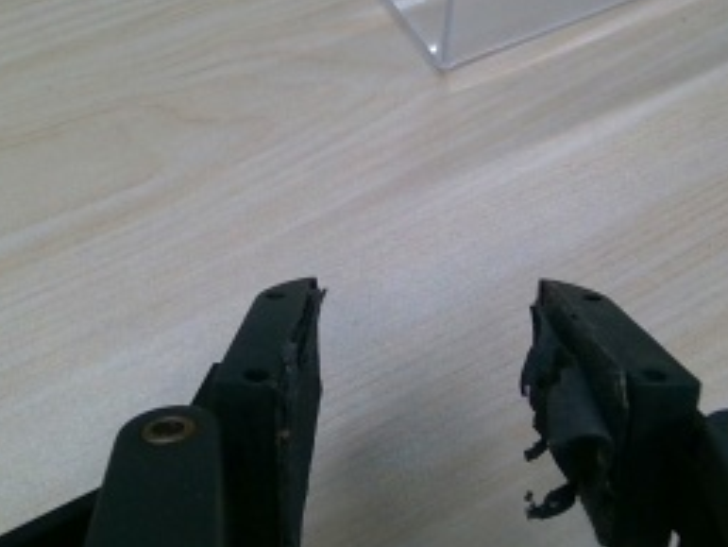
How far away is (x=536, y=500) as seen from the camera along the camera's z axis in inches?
4.70

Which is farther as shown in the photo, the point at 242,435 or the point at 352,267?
the point at 352,267

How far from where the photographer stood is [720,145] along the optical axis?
0.160 metres

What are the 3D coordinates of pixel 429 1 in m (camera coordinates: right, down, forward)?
(0.020, -0.083, 0.190)

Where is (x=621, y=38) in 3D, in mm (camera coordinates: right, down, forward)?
(75, -69, 180)

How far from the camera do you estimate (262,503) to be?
74 mm

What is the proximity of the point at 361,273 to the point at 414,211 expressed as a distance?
2.2 cm

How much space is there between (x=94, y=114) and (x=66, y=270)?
0.050m

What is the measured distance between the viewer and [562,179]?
0.157 metres

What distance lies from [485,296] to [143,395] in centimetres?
8.0

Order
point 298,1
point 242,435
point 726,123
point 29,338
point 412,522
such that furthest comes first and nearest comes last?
point 298,1 → point 726,123 → point 29,338 → point 412,522 → point 242,435

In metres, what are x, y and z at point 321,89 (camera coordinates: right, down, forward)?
(-0.012, -0.052, 0.175)

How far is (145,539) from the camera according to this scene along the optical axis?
53 millimetres

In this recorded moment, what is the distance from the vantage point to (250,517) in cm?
7.4

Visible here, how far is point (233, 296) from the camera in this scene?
145 mm

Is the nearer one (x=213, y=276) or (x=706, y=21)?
(x=213, y=276)

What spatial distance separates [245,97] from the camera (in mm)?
175

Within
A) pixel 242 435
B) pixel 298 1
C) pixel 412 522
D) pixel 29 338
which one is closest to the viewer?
pixel 242 435

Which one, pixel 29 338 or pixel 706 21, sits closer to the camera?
pixel 29 338

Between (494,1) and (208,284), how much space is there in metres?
0.114

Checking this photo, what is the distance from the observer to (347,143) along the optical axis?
0.166 m

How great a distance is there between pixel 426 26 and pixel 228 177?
76 millimetres

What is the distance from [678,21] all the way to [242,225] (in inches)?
5.57
